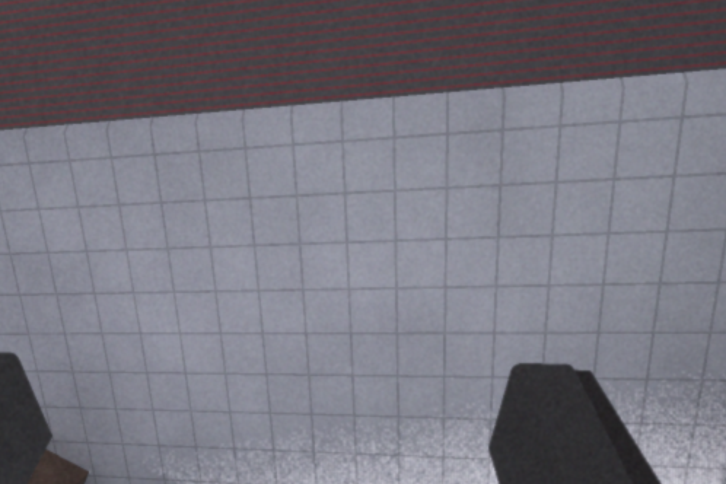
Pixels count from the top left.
### Must the jaws be moved left so they line up with point 525,241? Reply YES or NO.
NO

### Ignoring left-right and up-down, how far ahead of the fingers along the approach axis is point 174,298 (meters)? Answer in a sentence.
The approach depth from the fingertips to point 174,298 is about 0.054 metres.

### Teleop check — nudging the hand 0.11 metres forward, would it still be short of point 637,178? Reply YES or NO.
NO

